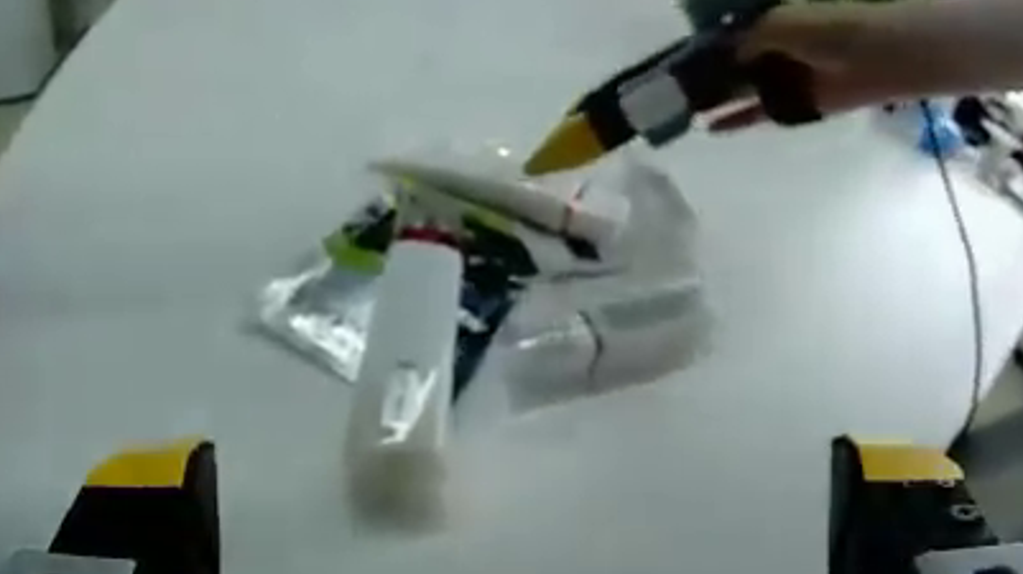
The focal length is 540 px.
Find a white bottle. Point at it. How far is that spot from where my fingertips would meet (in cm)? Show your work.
Where the fingertips would meet: pixel (494, 424), depth ≈ 12.4 cm
White bottle: pixel (406, 376), depth ≈ 20.4 cm
Forward = object depth − fingertip depth = 20.4 − 12.4 = 8.0 cm
Right of the fingertips ≈ -3.6 cm
Down from the fingertips ≈ 1.2 cm
Distance = √(forward² + right² + down²) = √(8.0² + (-3.6)² + 1.2²) = 8.9 cm
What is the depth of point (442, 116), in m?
0.483
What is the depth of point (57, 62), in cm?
190.0
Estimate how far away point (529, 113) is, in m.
0.519
